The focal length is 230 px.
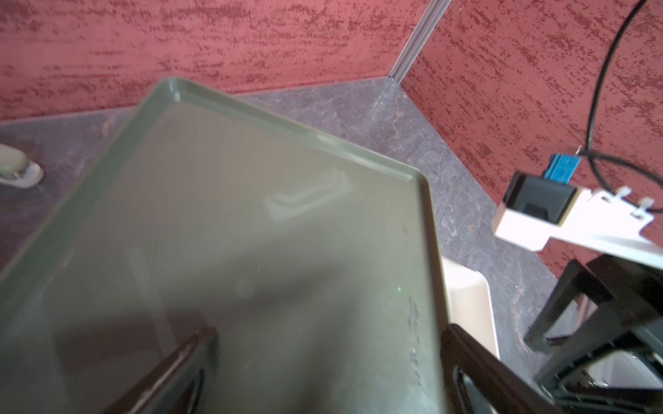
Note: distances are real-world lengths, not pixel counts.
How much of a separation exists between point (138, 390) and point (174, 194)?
0.088 metres

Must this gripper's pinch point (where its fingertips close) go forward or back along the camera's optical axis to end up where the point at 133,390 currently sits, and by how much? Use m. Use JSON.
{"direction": "back", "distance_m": 0.033}

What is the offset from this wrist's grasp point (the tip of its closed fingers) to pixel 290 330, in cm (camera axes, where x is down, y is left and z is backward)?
(0.8, 1.9, -2.1)

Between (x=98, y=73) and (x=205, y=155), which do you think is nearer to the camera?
(x=205, y=155)

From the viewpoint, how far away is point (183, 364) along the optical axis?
0.073 metres

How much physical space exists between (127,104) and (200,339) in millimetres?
454

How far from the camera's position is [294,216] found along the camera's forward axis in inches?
5.64

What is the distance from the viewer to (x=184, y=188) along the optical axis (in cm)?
12.9

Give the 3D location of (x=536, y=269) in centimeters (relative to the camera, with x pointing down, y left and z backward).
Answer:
(13.7, -47.2, -53.0)

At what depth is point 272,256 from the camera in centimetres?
12.8

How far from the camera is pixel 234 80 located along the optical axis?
0.453m

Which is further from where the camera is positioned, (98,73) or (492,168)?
(492,168)

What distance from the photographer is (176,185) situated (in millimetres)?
128

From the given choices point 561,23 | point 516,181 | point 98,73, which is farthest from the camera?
point 561,23

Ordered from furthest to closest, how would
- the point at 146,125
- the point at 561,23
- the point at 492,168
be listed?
the point at 492,168 > the point at 561,23 > the point at 146,125

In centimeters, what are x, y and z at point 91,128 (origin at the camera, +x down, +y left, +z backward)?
(-10.1, 33.3, -32.5)

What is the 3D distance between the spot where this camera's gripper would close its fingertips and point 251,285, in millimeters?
48

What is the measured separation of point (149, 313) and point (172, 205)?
0.049 metres

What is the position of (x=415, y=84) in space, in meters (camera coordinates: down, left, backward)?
(-0.351, -0.267, -0.717)

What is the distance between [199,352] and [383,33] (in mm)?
696

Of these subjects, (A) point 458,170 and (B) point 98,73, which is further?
(A) point 458,170

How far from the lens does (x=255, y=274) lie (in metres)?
0.122

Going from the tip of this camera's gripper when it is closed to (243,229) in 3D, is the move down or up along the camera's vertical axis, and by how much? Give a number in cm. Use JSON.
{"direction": "up", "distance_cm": 3.8}

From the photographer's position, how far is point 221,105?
16.1cm

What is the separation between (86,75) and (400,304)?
47.6cm

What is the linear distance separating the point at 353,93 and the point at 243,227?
550 millimetres

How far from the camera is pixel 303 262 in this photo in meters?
0.133
